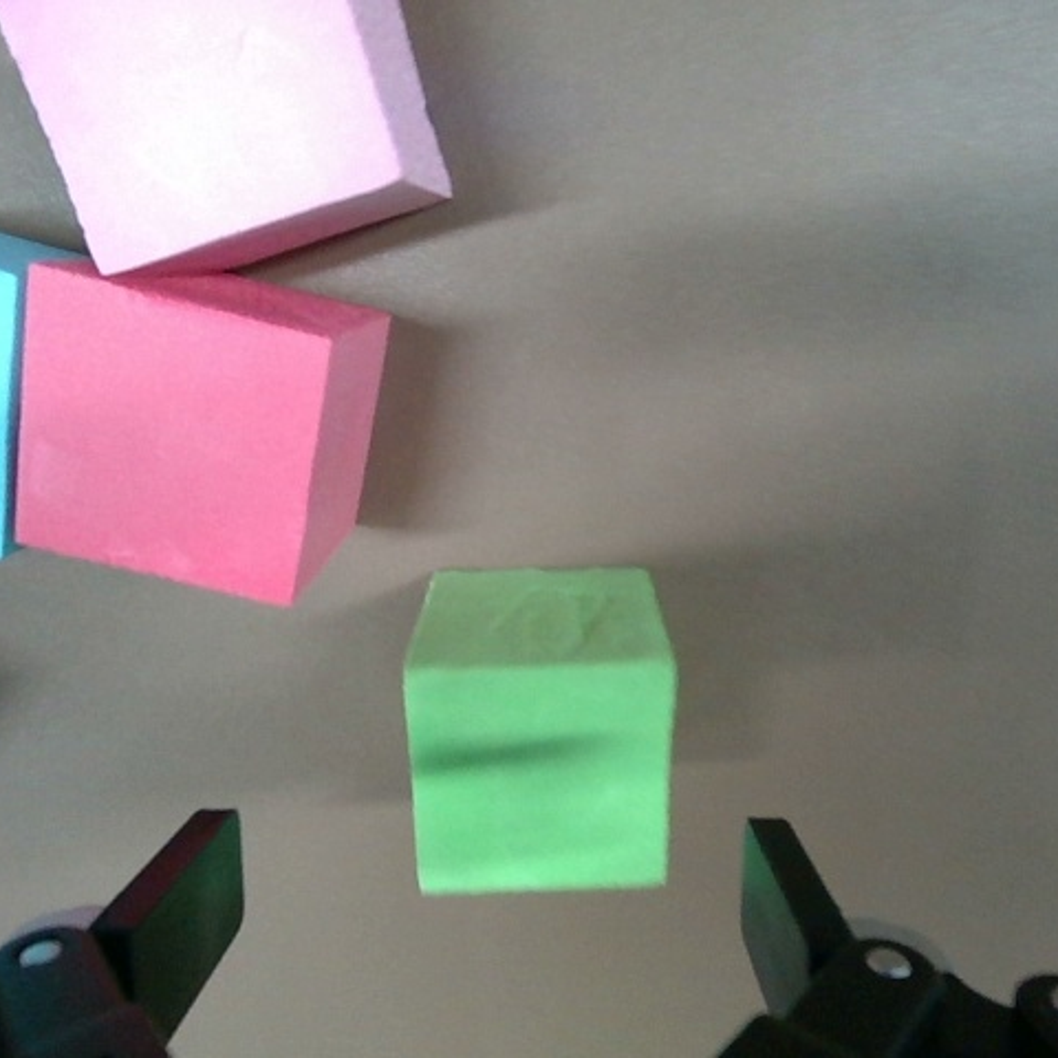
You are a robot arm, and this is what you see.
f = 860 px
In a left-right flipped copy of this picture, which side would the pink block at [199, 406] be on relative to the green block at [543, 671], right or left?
right

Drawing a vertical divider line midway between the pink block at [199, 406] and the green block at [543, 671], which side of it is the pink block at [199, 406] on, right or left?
left

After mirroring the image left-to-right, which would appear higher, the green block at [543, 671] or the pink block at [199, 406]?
the pink block

